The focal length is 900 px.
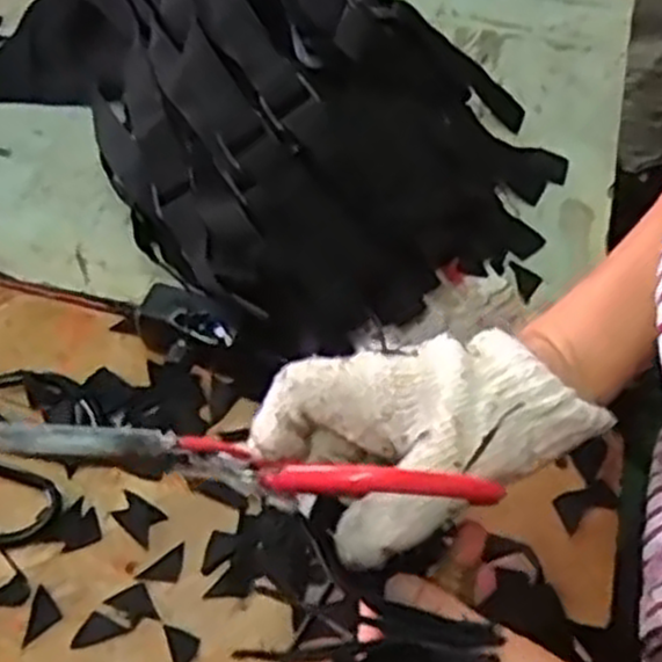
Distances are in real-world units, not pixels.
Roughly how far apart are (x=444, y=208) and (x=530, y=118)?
156 millimetres

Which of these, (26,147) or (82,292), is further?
(26,147)

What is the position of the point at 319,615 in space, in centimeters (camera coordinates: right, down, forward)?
(-0.6, 15.9, 51.7)

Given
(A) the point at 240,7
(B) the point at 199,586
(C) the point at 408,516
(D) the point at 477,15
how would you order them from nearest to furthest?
(C) the point at 408,516 < (B) the point at 199,586 < (A) the point at 240,7 < (D) the point at 477,15

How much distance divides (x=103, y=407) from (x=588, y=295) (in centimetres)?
32.2

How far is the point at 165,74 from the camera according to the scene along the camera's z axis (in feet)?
1.97

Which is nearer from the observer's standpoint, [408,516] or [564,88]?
[408,516]

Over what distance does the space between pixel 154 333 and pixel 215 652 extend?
20.6cm

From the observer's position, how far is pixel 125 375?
0.62 metres

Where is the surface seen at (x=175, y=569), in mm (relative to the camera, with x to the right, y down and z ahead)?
(-90, 139, 537)

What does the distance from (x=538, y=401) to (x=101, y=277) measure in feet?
1.21

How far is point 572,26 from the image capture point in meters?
0.78

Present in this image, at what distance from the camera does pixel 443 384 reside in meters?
0.37

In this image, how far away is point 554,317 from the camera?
1.322 ft

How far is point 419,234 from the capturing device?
604mm

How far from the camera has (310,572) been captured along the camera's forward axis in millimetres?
536

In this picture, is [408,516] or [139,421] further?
[139,421]

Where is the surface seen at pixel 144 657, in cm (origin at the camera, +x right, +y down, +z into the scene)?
(-10.3, 18.0, 51.2)

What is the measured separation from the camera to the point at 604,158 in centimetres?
68.7

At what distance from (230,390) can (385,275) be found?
12.6cm

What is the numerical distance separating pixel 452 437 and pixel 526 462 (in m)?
0.03

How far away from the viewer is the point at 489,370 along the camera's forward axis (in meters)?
0.37

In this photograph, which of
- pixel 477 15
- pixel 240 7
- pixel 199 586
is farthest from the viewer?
pixel 477 15
